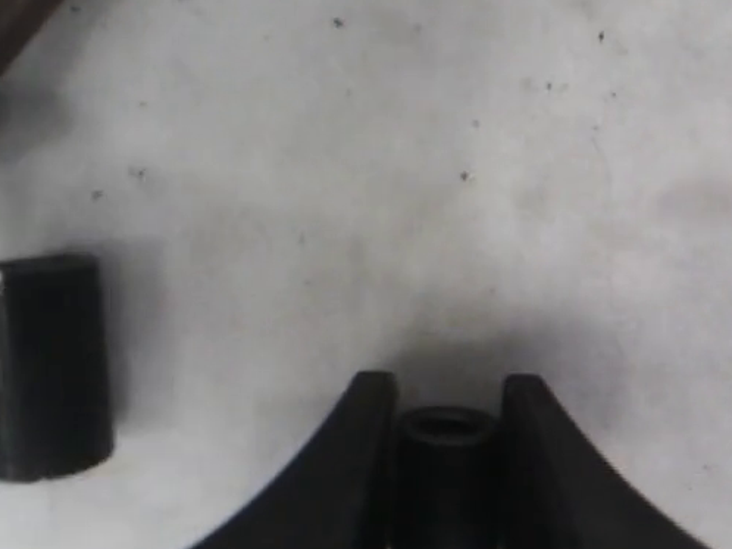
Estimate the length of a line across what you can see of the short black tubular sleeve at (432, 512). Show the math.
Real size ≈ 1.5 cm
Endpoints: (395, 511), (496, 514)
Apparent size = √((496 − 395)² + (514 − 511)²) = 101 px
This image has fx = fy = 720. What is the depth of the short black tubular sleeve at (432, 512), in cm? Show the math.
Depth = focal length × real size / apparent size = 720 × 1.5 / 101 = 10.7 cm
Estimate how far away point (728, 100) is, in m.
0.12
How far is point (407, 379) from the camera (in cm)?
12.8
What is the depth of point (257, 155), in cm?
12.1
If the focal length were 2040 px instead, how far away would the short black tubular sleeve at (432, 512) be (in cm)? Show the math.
Depth = focal length × real size / apparent size = 2040 × 1.5 / 101 = 30.3 cm
